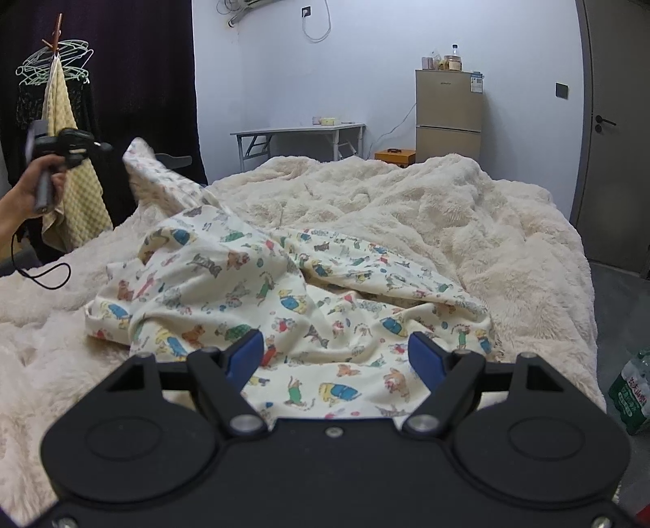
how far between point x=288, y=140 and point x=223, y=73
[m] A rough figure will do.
1.0
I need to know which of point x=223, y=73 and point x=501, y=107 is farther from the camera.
point x=223, y=73
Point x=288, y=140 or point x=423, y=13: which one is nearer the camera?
point x=423, y=13
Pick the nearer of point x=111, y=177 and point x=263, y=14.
point x=111, y=177
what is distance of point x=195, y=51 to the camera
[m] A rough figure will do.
1.9
